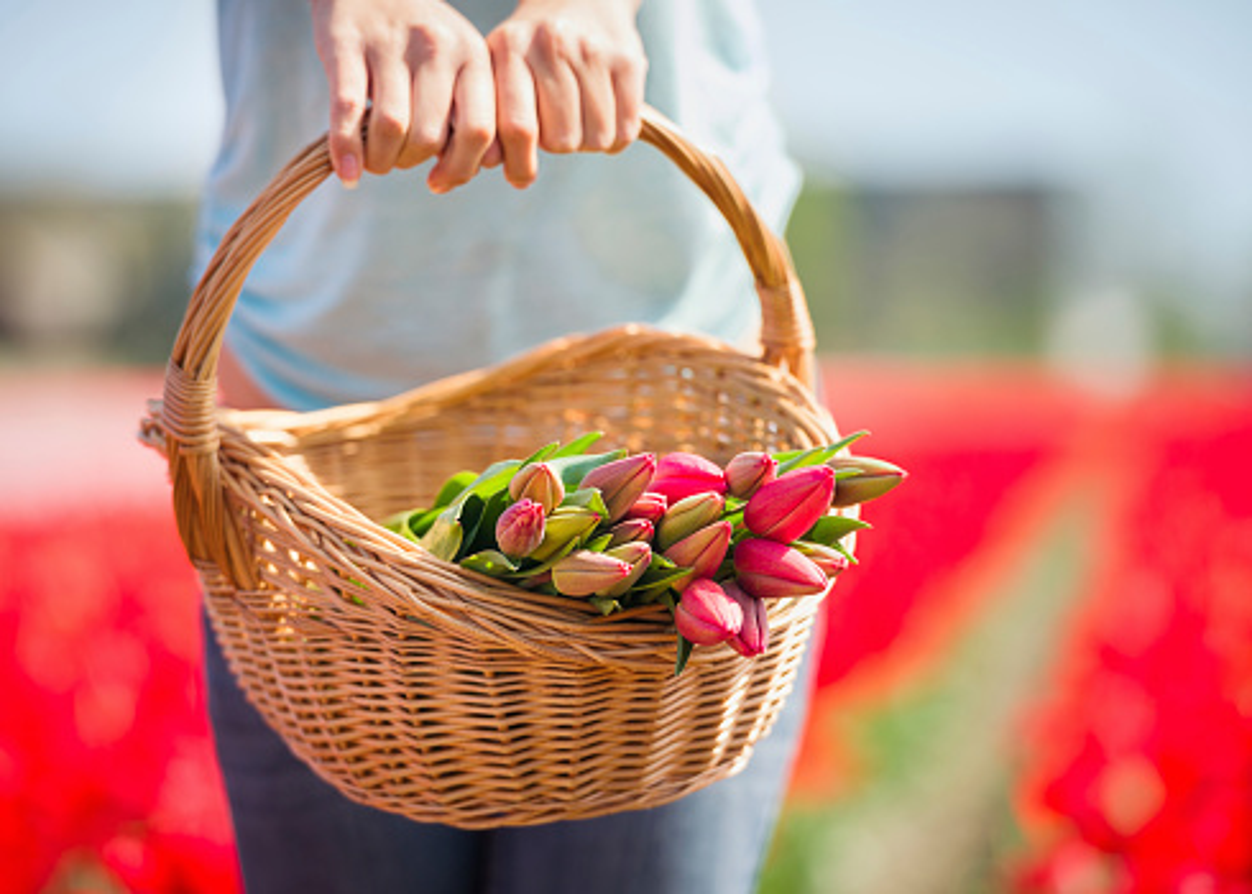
> Please determine how far apart the bunch of tulips at (657,530) and the basket rim at (450,581) are.
4.5 inches.
> At what distance from the camera does the pink tulip at (778,570) appear?
39.4 inches.
> Need depth of the braided wicker handle at (269,220) from the camera.
42.9 inches.
> Tell me the distance between the camera and the bunch of tulips at (657,530).
40.6 inches.
> The basket rim at (450,581) and the point at (732,70): how much farther off is the second one?
14.6 inches.
> Does the wicker basket at (450,632) fall at a range of less than 20 inches from the camera?
No.
> Camera distance of the green tulip leaf at (581,466)?
44.4 inches.
> How far away from the viewer does the point at (356,762) sit?
43.9 inches.
